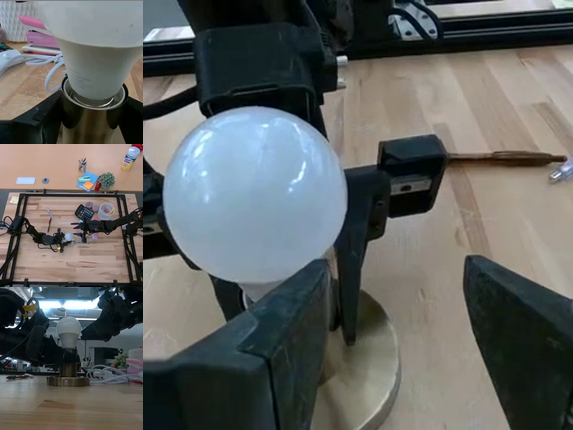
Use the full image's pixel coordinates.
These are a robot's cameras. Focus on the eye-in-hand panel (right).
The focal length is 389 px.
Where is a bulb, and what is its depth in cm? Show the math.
Position in the image: (255, 196)
Opposite edges: (177, 243), (329, 146)
Apparent size = √((329 - 177)² + (243 - 146)²) = 180 px
Actual size ≈ 5.8 cm
Distance = focal length · actual size / apparent size = 389 · 5.8 / 180 = 12.5 cm
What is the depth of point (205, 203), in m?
0.116
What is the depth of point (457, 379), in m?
0.209
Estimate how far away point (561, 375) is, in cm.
6.3
